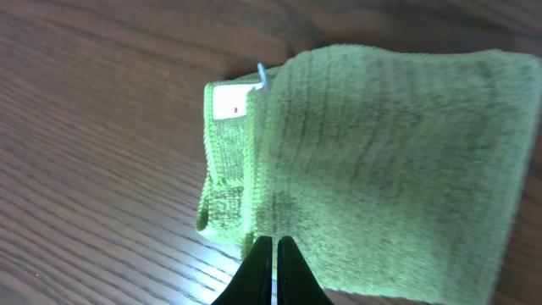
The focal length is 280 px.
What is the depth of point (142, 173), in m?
0.190
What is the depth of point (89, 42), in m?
0.194
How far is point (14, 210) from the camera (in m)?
0.203
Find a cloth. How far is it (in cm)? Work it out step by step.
Position in the image: (367, 162)
Edge pixels: (208, 160), (522, 180)
Apparent size = √((522 − 208)² + (180 − 160)²) = 315 px
Actual size ≈ 17.3 cm
Depth = focal length × actual size ÷ apparent size = 280 × 17.3 ÷ 315 = 15.4 cm
